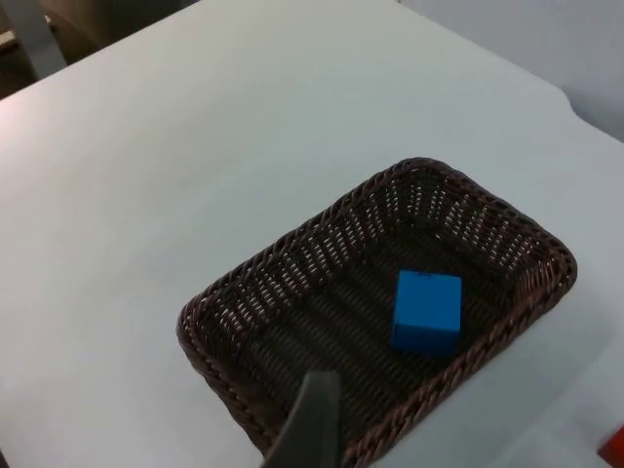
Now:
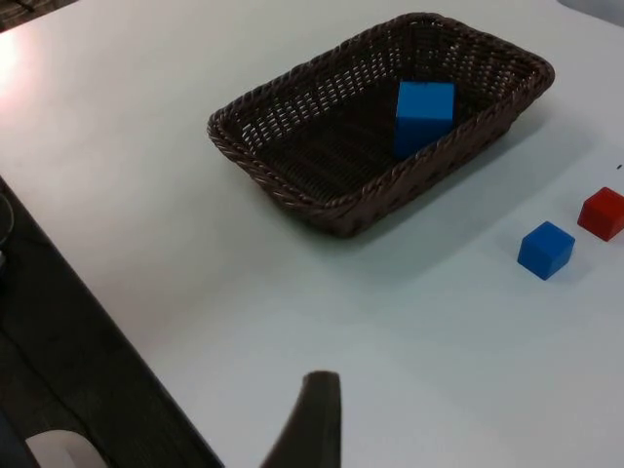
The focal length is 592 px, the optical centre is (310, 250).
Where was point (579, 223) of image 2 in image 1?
[601, 455]
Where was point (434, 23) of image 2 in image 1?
[438, 176]
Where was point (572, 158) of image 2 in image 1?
[591, 353]
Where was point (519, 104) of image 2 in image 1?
[537, 315]
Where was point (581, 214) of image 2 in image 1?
[604, 448]
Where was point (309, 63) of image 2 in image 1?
[296, 231]
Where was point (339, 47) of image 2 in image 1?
[331, 209]
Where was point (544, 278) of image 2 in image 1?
out of view
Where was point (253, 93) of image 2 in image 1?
[231, 275]
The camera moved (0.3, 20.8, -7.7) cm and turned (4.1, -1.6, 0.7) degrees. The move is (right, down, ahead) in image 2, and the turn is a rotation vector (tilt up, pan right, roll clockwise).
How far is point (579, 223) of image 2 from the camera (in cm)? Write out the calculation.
In image 1: (601, 455)
Lens distortion: small
Corrected for the turn = (601, 455) rotated by (-4.1, 1.6, -0.7) degrees = (633, 503)
Parallax in y = 503 − 223 = 280 px
Pixels from centre = 503 − 250 = 253 px
Depth = (focal length × move down − pixels from centre × move ahead) / parallax = (592 × 20.8 − 253 × (-7.7)) / 280 = (12313.6 − (-1948.1)) / 280 = 14261.7 / 280 = 50.9 cm
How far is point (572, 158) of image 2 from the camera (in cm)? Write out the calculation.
In image 1: (591, 353)
Lens distortion: small
Corrected for the turn = (591, 353) rotated by (-4.1, 1.6, -0.7) degrees = (618, 395)
Parallax in y = 395 − 158 = 237 px
Pixels from centre = 395 − 250 = 145 px
Depth = (focal length × move down − pixels from centre × move ahead) / parallax = (592 × 20.8 − 145 × (-7.7)) / 237 = (12313.6 − (-1116.5)) / 237 = 13430.1 / 237 = 56.7 cm
